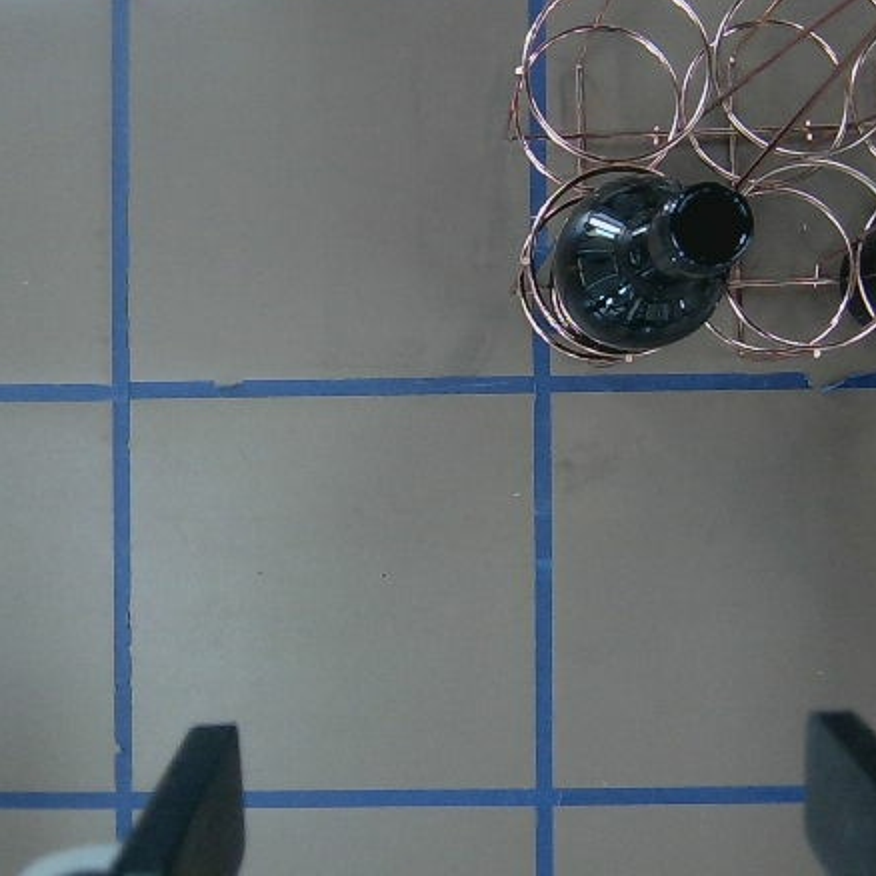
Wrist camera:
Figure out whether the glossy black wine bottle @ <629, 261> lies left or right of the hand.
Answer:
right
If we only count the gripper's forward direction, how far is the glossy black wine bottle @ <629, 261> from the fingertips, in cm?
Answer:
roughly 19.8 centimetres
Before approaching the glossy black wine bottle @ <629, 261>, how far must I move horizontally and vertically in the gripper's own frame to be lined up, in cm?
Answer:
right 5.5 centimetres, up 9.2 centimetres
